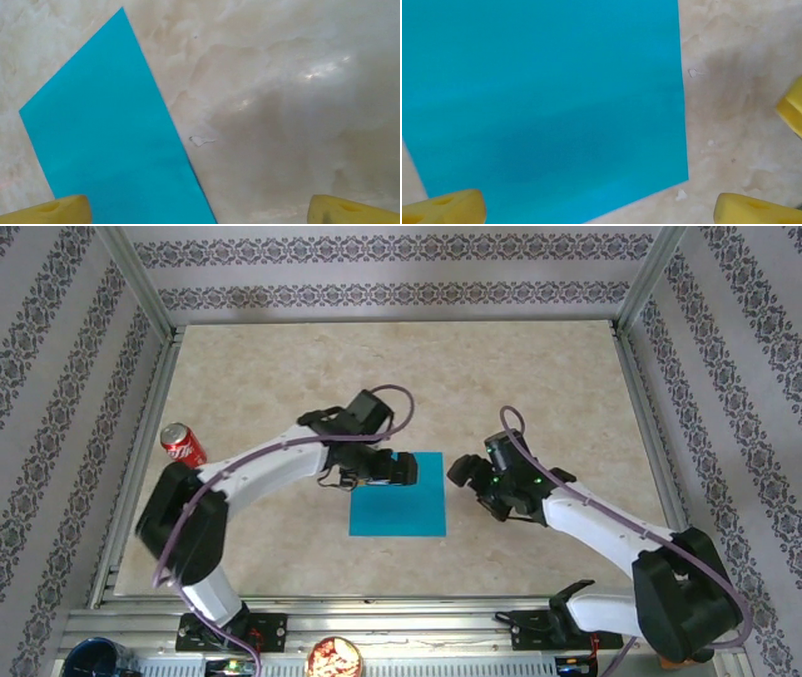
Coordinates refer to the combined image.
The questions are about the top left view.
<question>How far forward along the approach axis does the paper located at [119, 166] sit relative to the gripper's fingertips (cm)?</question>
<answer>9.4 centimeters</answer>
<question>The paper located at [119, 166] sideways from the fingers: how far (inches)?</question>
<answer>left by 2.4 inches</answer>
